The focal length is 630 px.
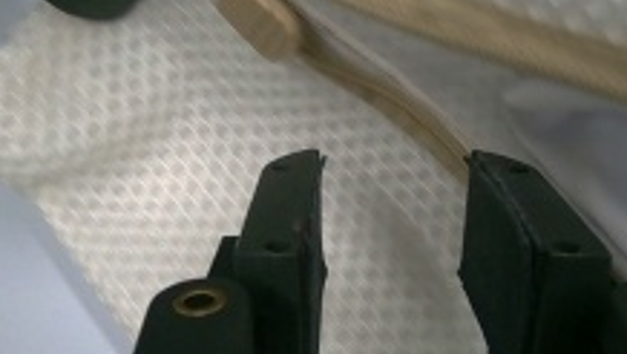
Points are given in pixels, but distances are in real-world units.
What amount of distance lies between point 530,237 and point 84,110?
0.341 feet

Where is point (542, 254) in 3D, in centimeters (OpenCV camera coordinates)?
(2.7, 0.9, 7.2)

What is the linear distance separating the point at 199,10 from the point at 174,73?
0.58 inches

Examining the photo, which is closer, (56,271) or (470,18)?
(470,18)

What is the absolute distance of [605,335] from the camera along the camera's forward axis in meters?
0.066

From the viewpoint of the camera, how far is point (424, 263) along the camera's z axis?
0.125 meters

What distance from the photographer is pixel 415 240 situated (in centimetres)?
12.4

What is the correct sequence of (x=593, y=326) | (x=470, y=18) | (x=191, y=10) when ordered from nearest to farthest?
(x=593, y=326) → (x=470, y=18) → (x=191, y=10)

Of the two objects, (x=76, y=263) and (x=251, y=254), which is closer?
(x=251, y=254)

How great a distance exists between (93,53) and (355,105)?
59 mm

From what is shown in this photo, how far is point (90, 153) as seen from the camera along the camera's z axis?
0.143 metres

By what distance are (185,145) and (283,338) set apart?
2.73 inches

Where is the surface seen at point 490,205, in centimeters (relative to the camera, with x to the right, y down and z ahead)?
(2.5, 0.4, 8.6)

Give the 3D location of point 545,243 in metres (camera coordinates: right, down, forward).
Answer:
(0.027, 0.008, 0.073)

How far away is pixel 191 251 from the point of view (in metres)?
0.122

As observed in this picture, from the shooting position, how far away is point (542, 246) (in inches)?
2.85

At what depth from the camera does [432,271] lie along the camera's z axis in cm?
12.4

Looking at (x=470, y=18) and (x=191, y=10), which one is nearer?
(x=470, y=18)

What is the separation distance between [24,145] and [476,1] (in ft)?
0.330

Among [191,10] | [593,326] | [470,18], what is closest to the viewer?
[593,326]

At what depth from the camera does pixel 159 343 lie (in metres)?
0.061

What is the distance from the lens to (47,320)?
5.76 inches

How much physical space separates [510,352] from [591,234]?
0.018m
